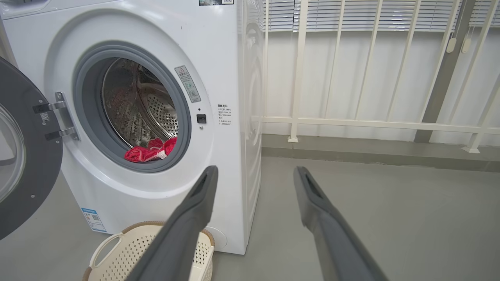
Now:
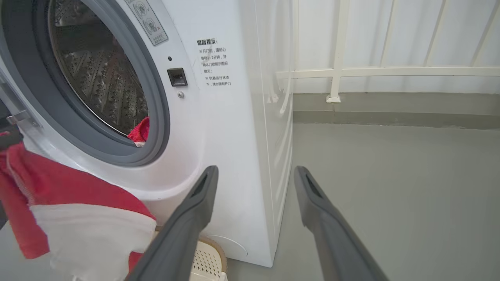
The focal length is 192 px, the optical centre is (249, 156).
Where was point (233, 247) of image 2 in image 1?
[216, 237]
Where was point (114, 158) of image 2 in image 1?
[137, 166]
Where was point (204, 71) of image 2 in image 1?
[219, 117]
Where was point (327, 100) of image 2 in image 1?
[288, 140]
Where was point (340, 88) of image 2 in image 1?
[298, 131]
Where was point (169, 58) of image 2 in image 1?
[199, 109]
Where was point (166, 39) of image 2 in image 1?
[199, 100]
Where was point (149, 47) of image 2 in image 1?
[188, 102]
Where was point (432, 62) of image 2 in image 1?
[361, 117]
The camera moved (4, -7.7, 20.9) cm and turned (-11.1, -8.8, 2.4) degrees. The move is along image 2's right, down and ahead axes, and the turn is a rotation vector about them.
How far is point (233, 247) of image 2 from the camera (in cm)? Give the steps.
In image 1: (216, 237)
Lens distortion: small
With the camera's turn undone = (216, 237) rotated by (11.1, 8.8, -2.4) degrees = (249, 196)
Parallax in y = 196 - 247 = -51 px
Pixels from centre = 196 - 156 = 40 px
Depth = (focal length × move down - pixels from centre × move ahead) / parallax = (192 × (-7.7) - 40 × 20.9) / (-51) = (-1478.4 - 836) / (-51) = -2314.4 / (-51) = 45.4 cm
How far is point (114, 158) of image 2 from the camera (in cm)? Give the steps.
In image 1: (137, 166)
Lens distortion: small
With the camera's turn undone = (137, 166) rotated by (11.1, 8.8, -2.4) degrees = (173, 133)
Parallax in x = 173 - 114 = 59 px
Pixels from centre = 173 - 249 = -76 px
Depth = (focal length × move right - pixels from centre × move ahead) / parallax = (192 × 4 - (-76) × 20.9) / 59 = (768 - (-1588.4)) / 59 = 2356.4 / 59 = 39.9 cm
